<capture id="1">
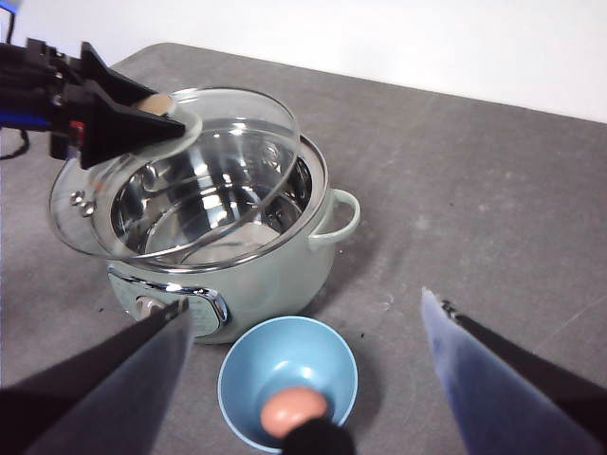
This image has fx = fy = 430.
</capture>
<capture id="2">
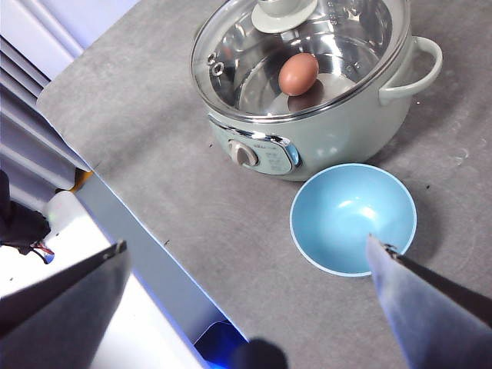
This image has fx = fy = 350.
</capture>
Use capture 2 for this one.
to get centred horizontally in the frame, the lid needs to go left.
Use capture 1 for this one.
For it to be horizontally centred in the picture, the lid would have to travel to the right.
